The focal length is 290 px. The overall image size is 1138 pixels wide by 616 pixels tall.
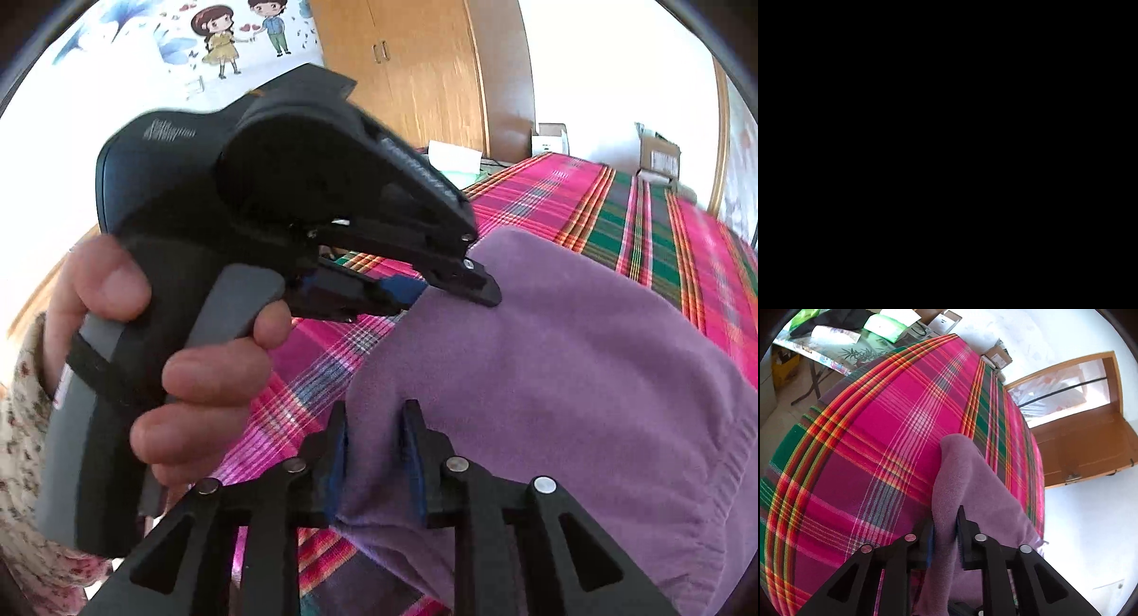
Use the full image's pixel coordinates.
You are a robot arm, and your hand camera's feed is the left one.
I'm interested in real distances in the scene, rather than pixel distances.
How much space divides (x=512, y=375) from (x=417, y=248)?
0.076 m

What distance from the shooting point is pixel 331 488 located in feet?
0.238

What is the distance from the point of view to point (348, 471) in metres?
0.102

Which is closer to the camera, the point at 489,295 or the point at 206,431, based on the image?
the point at 206,431

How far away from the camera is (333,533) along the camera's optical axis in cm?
10.4

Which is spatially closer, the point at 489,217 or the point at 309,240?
the point at 309,240

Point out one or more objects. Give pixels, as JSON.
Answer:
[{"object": "wooden wardrobe", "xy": [417, 71]}]

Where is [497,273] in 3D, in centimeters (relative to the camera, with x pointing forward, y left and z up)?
(15.7, -7.1, 3.4)

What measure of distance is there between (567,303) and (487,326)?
0.179 feet

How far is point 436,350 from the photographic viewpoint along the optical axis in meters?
0.129

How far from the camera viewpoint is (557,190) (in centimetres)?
28.2

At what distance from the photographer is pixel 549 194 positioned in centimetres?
27.7

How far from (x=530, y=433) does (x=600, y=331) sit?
0.074 m

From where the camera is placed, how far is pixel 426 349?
0.129 meters

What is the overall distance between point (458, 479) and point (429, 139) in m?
1.157

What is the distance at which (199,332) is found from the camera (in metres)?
0.073

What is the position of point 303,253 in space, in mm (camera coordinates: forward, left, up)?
(80, 21, 23)

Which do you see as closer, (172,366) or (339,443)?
(172,366)
